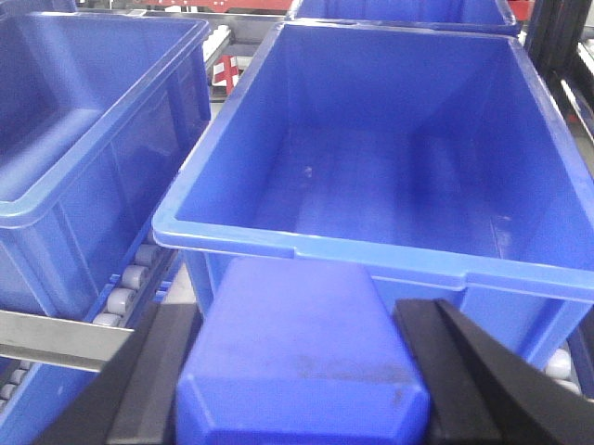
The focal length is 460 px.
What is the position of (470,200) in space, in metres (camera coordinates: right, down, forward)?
(0.236, -0.009, 0.634)

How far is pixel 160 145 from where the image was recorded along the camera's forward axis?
0.62 meters

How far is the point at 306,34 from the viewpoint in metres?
0.69

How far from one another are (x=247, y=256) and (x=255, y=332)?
25.8cm

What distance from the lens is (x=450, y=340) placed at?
0.09 m

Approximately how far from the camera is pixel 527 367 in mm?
80

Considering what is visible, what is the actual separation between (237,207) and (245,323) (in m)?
0.44

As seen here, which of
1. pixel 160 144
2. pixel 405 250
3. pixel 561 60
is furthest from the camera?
pixel 561 60

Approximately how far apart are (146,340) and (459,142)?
72.5 cm

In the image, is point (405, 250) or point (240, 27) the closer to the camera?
point (405, 250)

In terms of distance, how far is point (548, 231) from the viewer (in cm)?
43.2

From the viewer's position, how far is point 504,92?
623 mm

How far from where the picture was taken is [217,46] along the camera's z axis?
1.01 m

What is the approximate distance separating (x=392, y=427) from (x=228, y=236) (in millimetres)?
277

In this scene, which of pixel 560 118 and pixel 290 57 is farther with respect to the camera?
pixel 290 57

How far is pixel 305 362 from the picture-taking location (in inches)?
3.01

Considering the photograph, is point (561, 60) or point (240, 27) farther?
point (240, 27)

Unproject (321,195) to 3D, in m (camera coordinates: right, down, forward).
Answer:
(0.033, -0.017, 0.643)

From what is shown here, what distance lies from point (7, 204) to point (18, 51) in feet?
1.69

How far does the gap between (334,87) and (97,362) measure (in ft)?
1.68

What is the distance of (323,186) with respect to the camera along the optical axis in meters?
0.66

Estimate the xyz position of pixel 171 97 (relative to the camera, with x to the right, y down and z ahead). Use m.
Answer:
(-0.174, -0.150, 0.632)

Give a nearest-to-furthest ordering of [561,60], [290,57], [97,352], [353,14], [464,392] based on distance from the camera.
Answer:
[464,392], [97,352], [290,57], [561,60], [353,14]
